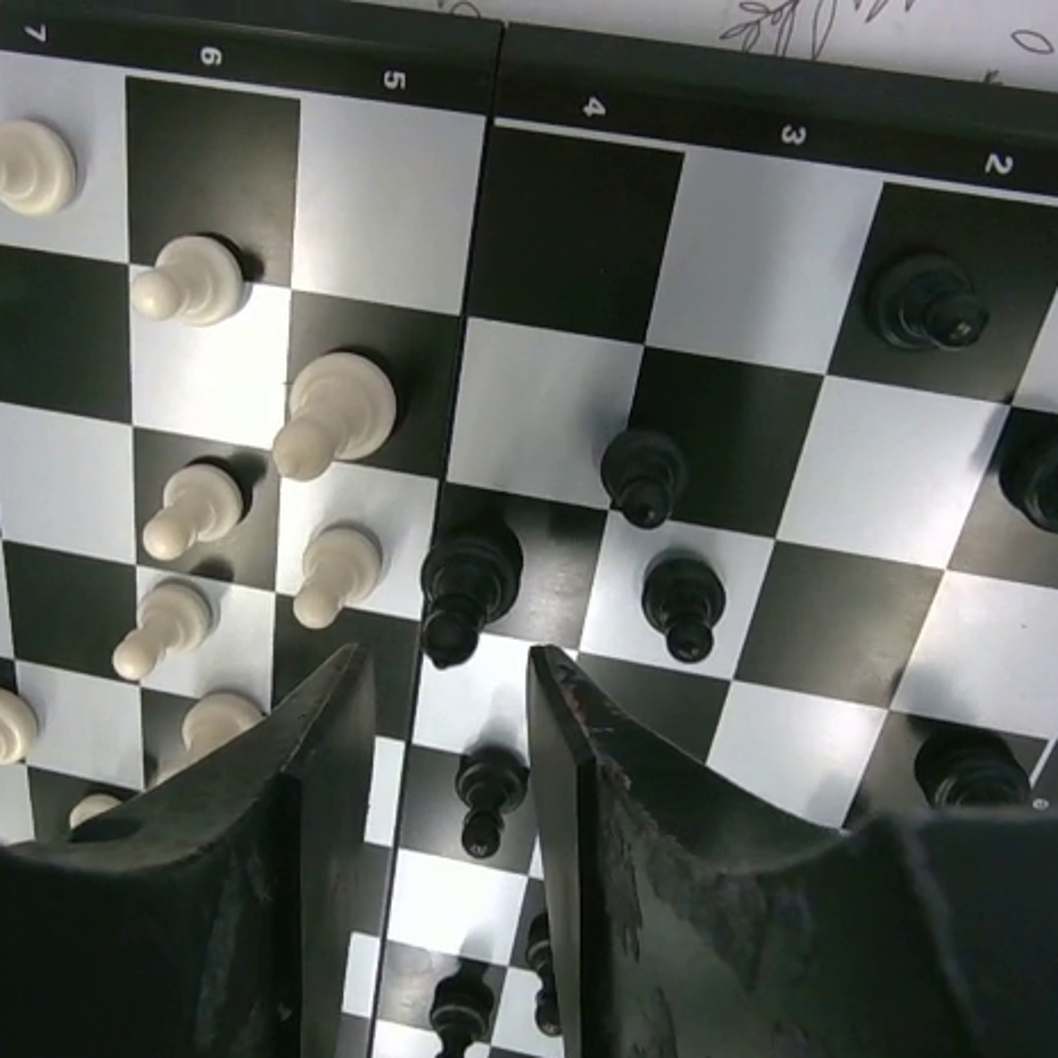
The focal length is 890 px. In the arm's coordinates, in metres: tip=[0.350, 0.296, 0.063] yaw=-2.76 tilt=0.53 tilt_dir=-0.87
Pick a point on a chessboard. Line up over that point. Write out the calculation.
Chessboard: at (579, 237)
Spot straight below the gripper: (447, 664)
Gap right in the image ≈ 0.018 m
Gap up in the image ≈ 0.068 m
Image right, in the arm's axes = (cos(yaw), sin(yaw)) = (cos(-2.76), sin(-2.76)) = (-0.928, -0.372)
Image up, in the arm's axes = (-sin(yaw), cos(yaw)) = (0.372, -0.928)
Move = gap right × image right + gap up × image up = 0.018 × (-0.928, -0.372) + 0.068 × (0.372, -0.928) = (0.009, -0.070) m
Goal = tip + move = (0.350, 0.296) + (0.009, -0.070) = (0.359, 0.226) m
Length of the move = √(0.009² + (-0.070)²) = 0.071 m
Lined up already (within 0.02 m)? 0.071 ≥ 0.02, so no
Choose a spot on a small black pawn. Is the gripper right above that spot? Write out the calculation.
Small black pawn: at (924, 301)
Spot straight below the gripper: (447, 664)
Gap right in the image ≈ 0.072 m
Gap up in the image ≈ 0.059 m
Image right, in the arm's axes = (cos(yaw), sin(yaw)) = (cos(-2.76), sin(-2.76)) = (-0.928, -0.372)
Image up, in the arm's axes = (-sin(yaw), cos(yaw)) = (0.372, -0.928)
Move = gap right × image right + gap up × image up = 0.072 × (-0.928, -0.372) + 0.059 × (0.372, -0.928) = (-0.045, -0.082) m
Goal = tip + move = (0.350, 0.296) + (-0.045, -0.082) = (0.305, 0.214) m
Length of the move = √((-0.045)² + (-0.082)²) = 0.094 m
Lined up (within 0.02 m)? 0.094 ≥ 0.02, so no
